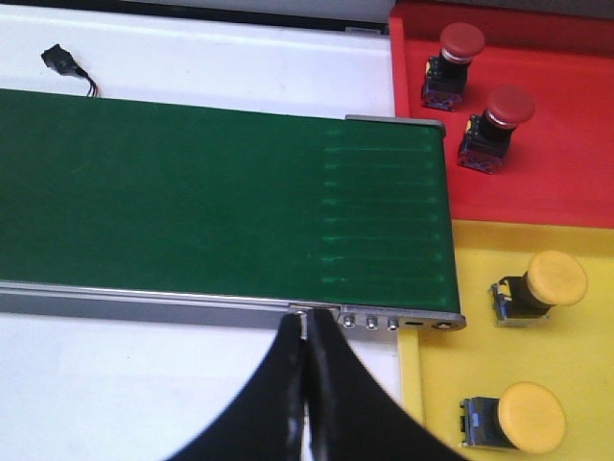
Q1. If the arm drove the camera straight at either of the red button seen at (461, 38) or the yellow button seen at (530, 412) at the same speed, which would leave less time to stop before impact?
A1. The yellow button.

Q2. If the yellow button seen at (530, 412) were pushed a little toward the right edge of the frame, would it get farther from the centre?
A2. Yes.

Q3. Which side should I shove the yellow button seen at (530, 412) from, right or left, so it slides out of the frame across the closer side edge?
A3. Left.

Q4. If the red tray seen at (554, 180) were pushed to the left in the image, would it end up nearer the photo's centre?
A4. Yes.

